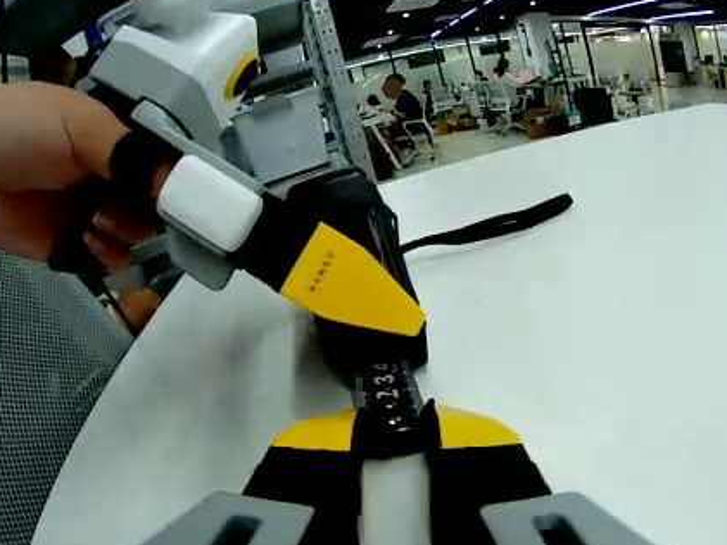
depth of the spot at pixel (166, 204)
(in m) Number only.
0.113
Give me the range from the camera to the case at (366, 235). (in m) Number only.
0.145
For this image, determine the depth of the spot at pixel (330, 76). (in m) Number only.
0.833
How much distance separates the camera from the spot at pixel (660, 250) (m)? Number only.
0.162
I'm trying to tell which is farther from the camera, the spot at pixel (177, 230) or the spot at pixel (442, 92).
spot at pixel (442, 92)
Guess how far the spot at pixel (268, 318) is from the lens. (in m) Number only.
0.246
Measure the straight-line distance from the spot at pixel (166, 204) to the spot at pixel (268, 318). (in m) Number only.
0.144
